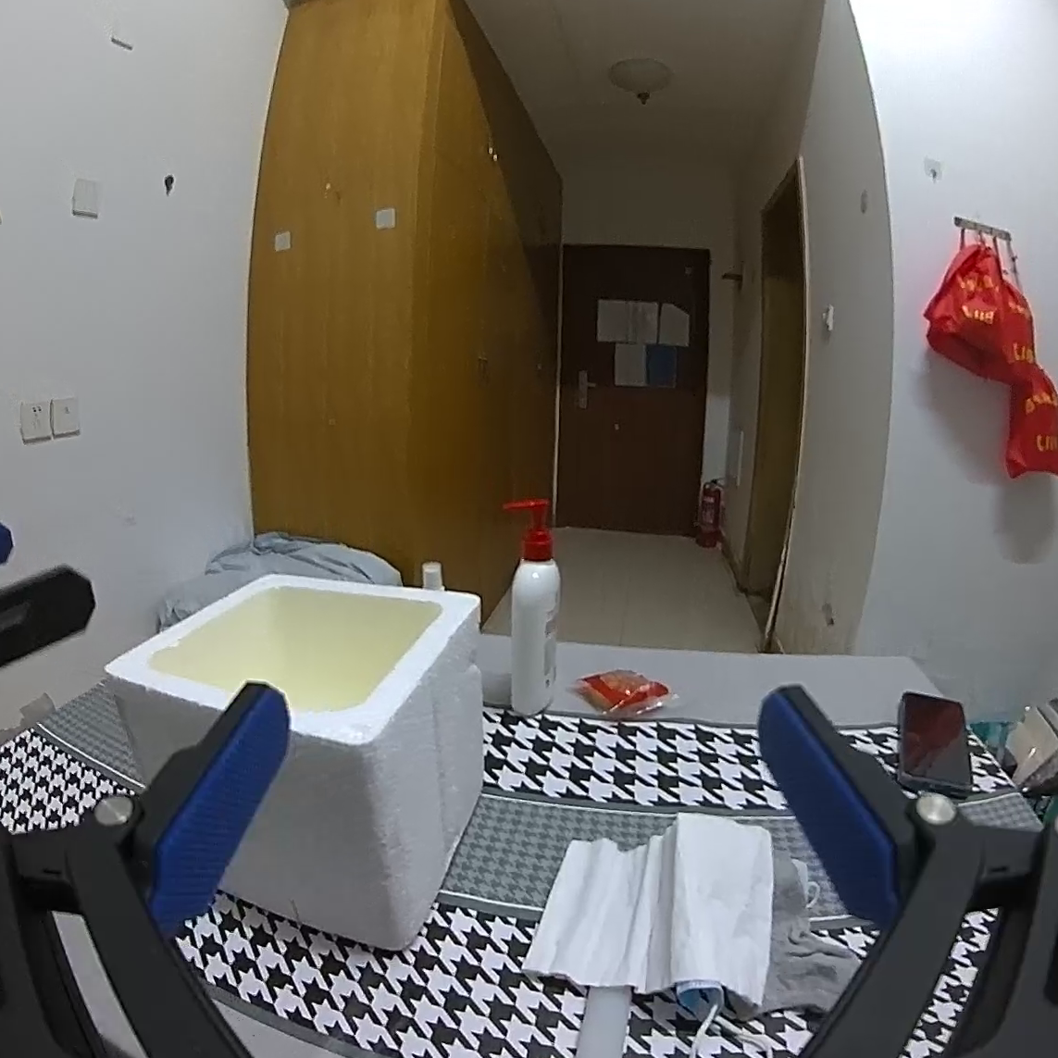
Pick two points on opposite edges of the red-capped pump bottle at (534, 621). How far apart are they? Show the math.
True size ≈ 20.2 cm
Endpoints: (531, 499), (537, 713)
Size in pixels = √((537 − 531)² + (713 − 499)²) = 214 px
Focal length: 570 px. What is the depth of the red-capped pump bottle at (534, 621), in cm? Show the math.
Distance = focal length × true size / size in pixels = 570 × 20.2 / 214 = 53.8 cm
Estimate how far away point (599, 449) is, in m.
4.008
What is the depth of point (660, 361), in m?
3.771
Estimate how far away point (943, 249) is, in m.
1.027
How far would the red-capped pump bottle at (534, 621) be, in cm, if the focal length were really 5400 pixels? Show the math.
Distance = focal length × true size / size in pixels = 5400 × 20.2 / 214 = 509.7 cm
